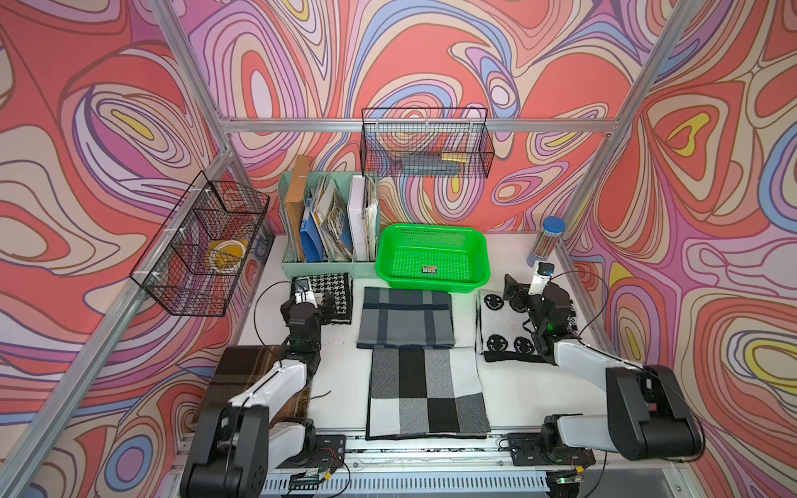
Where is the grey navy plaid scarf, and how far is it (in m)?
(401, 318), 0.966 m
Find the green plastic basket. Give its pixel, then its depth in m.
(415, 258), 1.143 m
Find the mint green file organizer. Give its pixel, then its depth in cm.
(329, 222), 95.4 cm
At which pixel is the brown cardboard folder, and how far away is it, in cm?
(297, 198), 86.0 cm
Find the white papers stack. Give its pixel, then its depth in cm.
(362, 202), 95.3 cm
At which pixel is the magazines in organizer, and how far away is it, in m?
(332, 215), 0.982 m
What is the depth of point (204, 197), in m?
0.813
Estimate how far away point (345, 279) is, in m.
1.018
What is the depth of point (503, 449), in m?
0.759
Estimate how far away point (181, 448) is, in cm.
76.2
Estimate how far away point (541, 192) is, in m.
1.132
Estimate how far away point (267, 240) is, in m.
1.221
